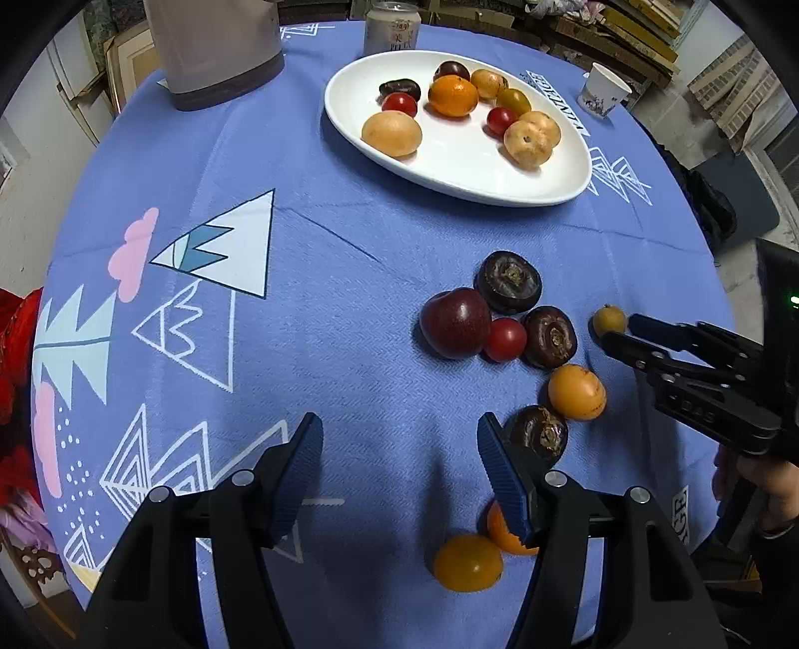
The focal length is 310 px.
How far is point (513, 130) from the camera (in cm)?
20.9
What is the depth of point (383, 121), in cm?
18.2
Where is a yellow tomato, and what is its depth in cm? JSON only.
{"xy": [467, 563], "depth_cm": 12.7}
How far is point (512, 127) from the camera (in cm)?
20.9
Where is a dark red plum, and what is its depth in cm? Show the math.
Location: (455, 323)
Opposite edges: (421, 335), (491, 314)
Span in pixels = √((491 − 421)² + (335 − 314)²) = 73 px
Actual span ≈ 4.0 cm
Depth = focal length × actual span / span in pixels = 310 × 4.0 / 73 = 17.0 cm
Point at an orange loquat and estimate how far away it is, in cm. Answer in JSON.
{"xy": [577, 392], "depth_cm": 16.1}
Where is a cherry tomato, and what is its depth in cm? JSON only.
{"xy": [506, 339], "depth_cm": 17.2}
